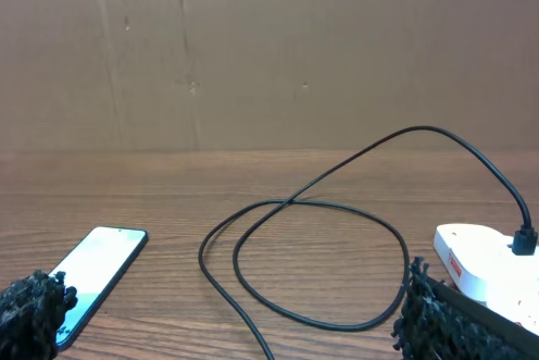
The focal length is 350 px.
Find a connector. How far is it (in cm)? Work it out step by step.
Position in the image: (526, 235)
Opposite edges: (522, 255), (528, 226)
Size in pixels = sqrt((528 - 522)^2 + (255 - 226)^2) = 30 px
True size: about 2.3 cm
Depth = focal length * true size / size in pixels = 350 * 2.3 / 30 = 26.8 cm
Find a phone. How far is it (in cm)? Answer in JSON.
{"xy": [101, 257], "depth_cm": 38.7}
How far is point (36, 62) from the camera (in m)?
0.64
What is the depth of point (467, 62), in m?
0.53
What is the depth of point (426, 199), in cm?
45.8
